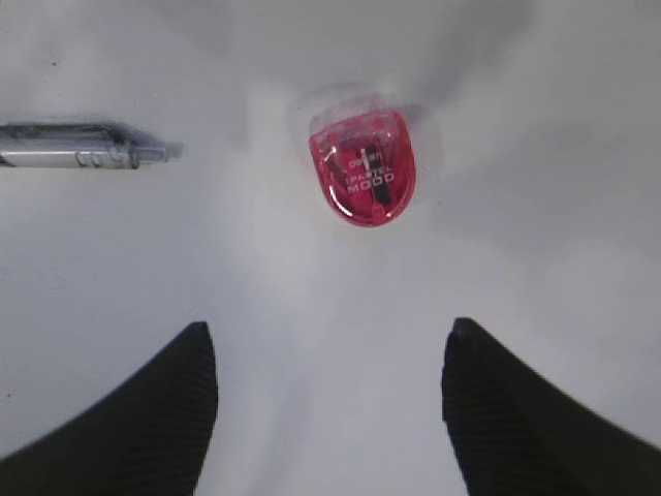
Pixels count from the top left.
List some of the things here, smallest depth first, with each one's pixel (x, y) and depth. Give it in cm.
- red pencil sharpener: [365, 164]; 18.3 cm
- silver pen: [103, 147]; 18.3 cm

